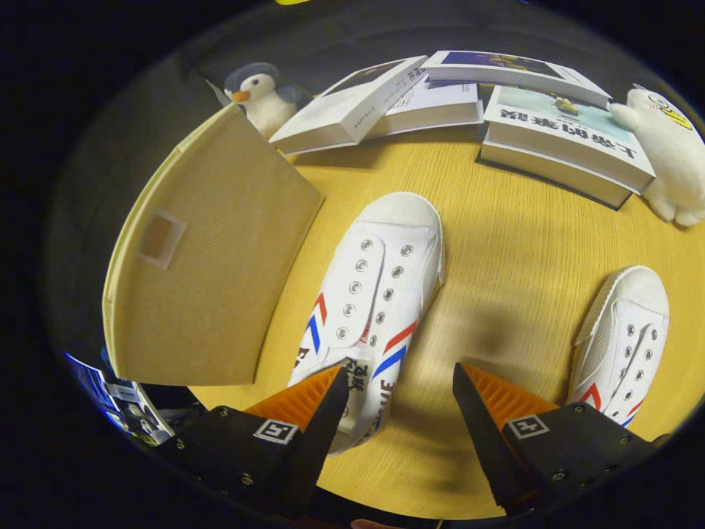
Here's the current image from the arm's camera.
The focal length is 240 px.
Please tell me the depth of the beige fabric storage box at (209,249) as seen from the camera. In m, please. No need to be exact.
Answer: 0.17 m
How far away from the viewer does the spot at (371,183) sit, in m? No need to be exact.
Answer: 0.26 m
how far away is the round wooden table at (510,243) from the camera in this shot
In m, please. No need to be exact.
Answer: 0.17 m
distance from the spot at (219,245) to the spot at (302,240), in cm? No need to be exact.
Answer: 11 cm
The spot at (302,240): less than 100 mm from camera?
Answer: No
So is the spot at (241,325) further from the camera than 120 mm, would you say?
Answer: Yes
